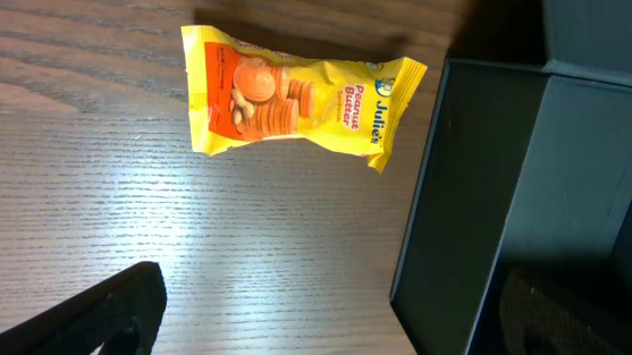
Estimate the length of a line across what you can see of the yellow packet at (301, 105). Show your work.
Actual span ≈ 11.2 cm
Endpoints: (188, 87), (399, 121)
Apparent span = √((399 - 188)² + (121 - 87)²) = 214 px
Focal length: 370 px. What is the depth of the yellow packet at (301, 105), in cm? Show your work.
Distance = focal length × actual span / apparent span = 370 × 11.2 / 214 = 19.4 cm
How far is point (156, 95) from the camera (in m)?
0.196
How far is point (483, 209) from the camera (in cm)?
18.8
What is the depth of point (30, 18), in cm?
17.3
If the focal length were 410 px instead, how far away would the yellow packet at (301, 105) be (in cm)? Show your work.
Distance = focal length × actual span / apparent span = 410 × 11.2 / 214 = 21.5 cm
